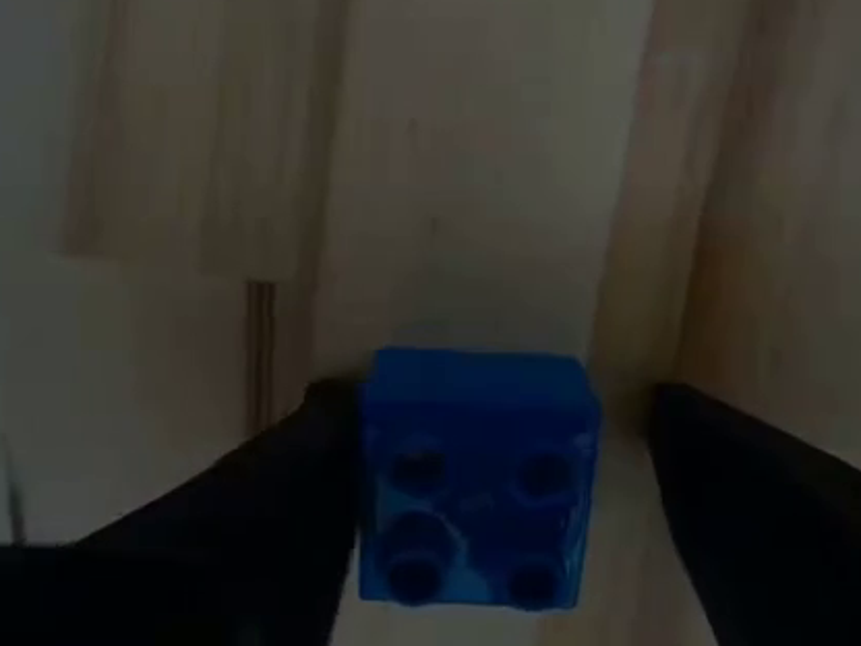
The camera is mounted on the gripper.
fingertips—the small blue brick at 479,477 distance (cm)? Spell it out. Three centimetres.
